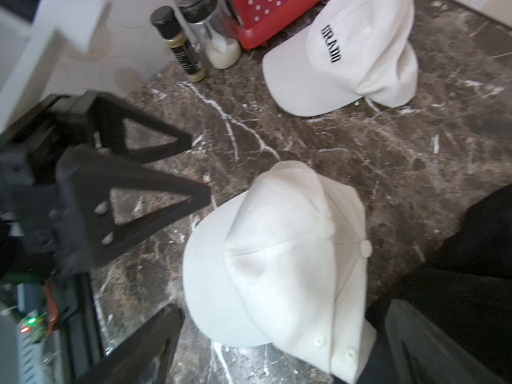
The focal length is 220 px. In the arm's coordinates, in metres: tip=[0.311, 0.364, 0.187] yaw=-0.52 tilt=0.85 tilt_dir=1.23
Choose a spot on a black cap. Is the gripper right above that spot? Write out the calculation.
Black cap: at (164, 20)
Where the gripper would land: (306, 299)
Offset right in the picture ~ -0.213 m
Offset up in the picture ~ 0.358 m
Picture right, in the arm's axes = (cos(yaw), sin(yaw)) = (cos(-0.52), sin(-0.52)) = (0.868, -0.497)
Picture up, in the arm's axes = (-sin(yaw), cos(yaw)) = (0.497, 0.868)
Move = offset right * picture right + offset up * picture up = -0.213 * (0.868, -0.497) + 0.358 * (0.497, 0.868) = (-0.007, 0.417) m
Target = tip + move = (0.311, 0.364) + (-0.007, 0.417) = (0.304, 0.781) m
Length of the move = sqrt((-0.007)**2 + 0.417**2) = 0.417 m
Lined up (within 0.02 m)? 0.417 >= 0.02, so no
